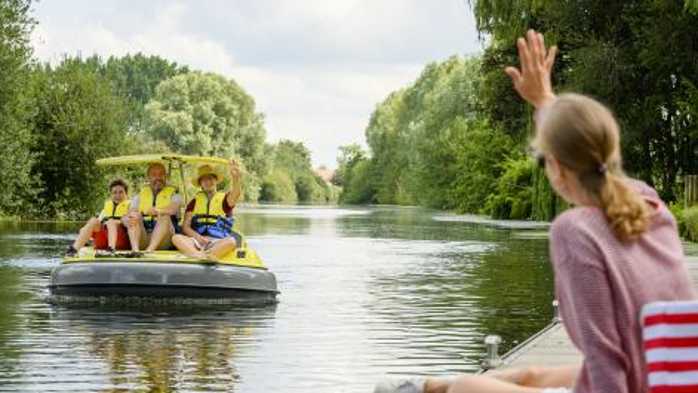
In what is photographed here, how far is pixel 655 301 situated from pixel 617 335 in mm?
173

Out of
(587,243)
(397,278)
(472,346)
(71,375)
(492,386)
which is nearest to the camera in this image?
(587,243)

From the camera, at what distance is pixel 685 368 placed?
4.39 meters

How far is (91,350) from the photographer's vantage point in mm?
12715

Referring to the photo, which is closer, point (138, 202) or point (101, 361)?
point (101, 361)

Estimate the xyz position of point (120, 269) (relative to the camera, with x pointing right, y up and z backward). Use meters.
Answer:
(-2.71, -0.86, -17.48)

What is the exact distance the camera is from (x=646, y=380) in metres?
4.48

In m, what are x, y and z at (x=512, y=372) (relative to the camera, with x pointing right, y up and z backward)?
(0.60, -0.65, -5.37)

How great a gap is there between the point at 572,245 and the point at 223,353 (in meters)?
8.44

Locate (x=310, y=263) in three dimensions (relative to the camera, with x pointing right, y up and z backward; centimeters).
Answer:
(-73, -126, -2782)

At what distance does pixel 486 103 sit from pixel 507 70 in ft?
136

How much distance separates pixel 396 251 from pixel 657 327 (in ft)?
94.0

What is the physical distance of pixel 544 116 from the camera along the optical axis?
443 centimetres

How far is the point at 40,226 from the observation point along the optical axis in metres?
48.2

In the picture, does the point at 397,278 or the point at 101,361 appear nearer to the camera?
the point at 101,361

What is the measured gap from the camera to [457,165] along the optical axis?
78.1m

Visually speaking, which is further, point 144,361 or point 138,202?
point 138,202

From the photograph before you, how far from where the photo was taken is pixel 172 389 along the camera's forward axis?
398 inches

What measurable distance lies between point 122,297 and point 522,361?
29.8 feet

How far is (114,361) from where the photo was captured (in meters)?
11.9

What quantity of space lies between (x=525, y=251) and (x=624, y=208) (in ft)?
90.6

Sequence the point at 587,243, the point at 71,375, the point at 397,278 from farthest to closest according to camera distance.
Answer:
the point at 397,278 > the point at 71,375 > the point at 587,243

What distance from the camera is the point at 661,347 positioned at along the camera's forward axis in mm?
4395
